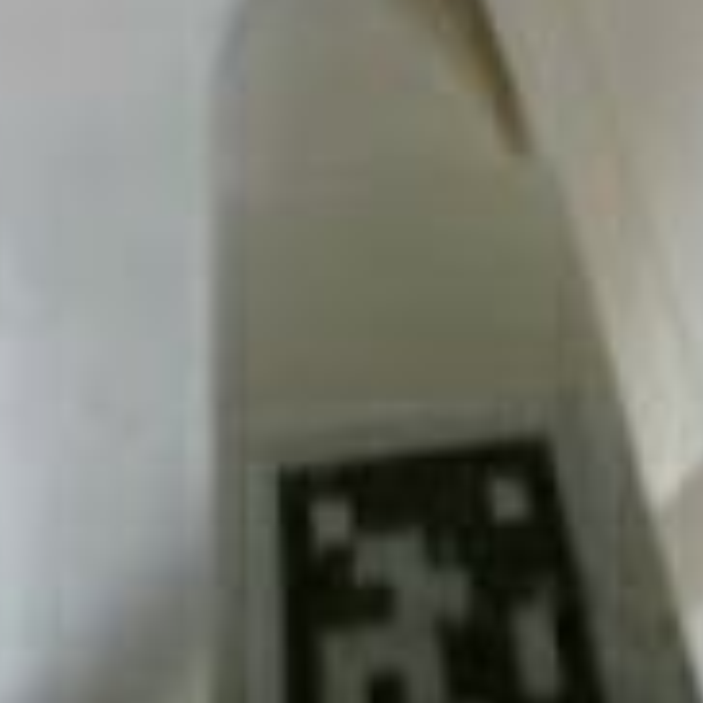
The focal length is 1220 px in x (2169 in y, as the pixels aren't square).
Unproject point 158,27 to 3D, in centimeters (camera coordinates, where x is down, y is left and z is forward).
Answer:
(-2.0, 2.1, 13.3)

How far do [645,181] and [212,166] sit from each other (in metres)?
0.047

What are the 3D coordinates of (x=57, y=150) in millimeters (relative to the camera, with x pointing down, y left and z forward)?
(-13, 33, 136)

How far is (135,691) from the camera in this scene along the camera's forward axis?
15.8cm

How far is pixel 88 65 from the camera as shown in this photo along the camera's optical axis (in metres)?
0.134

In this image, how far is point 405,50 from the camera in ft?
0.416

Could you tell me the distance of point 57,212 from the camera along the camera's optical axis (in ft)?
0.452

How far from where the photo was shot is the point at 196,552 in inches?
6.03

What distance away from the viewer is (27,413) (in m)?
0.145

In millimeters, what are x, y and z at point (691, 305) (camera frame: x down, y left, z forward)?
(-3, -34, 122)

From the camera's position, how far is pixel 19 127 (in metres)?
0.134

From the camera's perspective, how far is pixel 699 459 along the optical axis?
0.128 meters

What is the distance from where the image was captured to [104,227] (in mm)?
139
